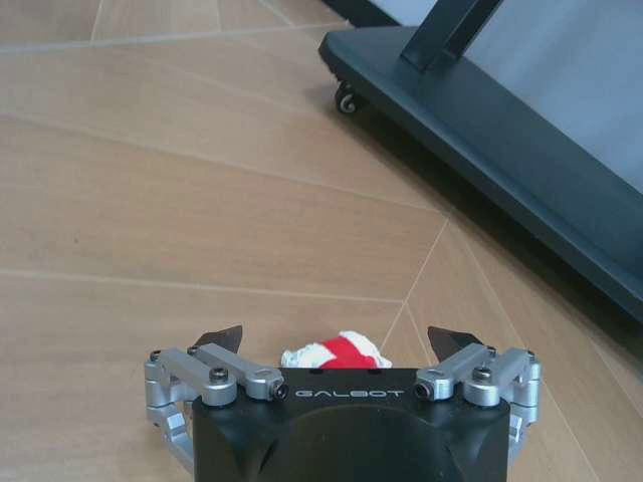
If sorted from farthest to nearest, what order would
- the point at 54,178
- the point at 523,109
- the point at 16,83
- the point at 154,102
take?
1. the point at 523,109
2. the point at 154,102
3. the point at 16,83
4. the point at 54,178

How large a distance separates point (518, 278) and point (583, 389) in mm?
135

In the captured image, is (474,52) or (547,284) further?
(474,52)

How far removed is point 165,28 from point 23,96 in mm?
223

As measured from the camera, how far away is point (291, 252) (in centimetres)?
32.9

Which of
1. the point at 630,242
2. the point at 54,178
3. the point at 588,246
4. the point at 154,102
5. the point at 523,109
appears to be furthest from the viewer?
the point at 523,109

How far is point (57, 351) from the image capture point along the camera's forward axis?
0.204 metres

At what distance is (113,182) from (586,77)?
811mm

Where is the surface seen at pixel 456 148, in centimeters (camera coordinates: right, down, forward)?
(15.6, -10.7, 43.6)

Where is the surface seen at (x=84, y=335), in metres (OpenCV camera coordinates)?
(-0.128, 0.050, 0.215)

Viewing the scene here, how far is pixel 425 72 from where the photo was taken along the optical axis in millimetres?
543

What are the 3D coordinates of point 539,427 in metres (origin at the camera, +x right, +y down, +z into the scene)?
(0.192, 0.158, 0.337)

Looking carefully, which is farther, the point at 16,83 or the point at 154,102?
the point at 154,102

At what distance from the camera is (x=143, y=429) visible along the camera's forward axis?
200 mm

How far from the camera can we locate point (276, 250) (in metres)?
0.322

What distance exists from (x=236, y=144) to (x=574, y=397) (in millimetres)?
418

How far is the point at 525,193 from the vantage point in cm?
43.6

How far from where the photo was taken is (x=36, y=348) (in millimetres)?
200

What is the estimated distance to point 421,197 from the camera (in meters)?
0.493

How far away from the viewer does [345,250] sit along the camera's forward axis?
36.2 cm

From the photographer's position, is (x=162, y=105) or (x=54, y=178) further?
(x=162, y=105)

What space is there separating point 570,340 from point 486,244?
143mm

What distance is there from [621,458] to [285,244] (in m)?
0.370
